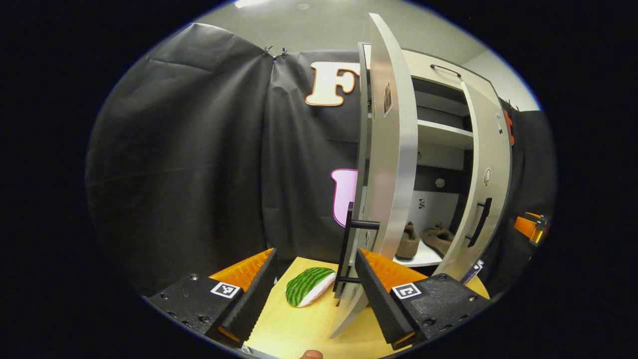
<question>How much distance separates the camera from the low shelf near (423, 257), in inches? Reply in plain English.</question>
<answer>The low shelf near (423, 257) appears at a camera distance of 14.7 in.</answer>
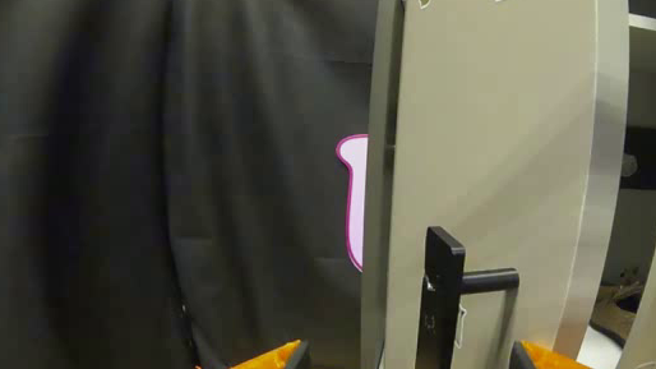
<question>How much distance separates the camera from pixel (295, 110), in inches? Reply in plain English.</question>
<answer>Pixel (295, 110) appears at a camera distance of 27.4 in.</answer>
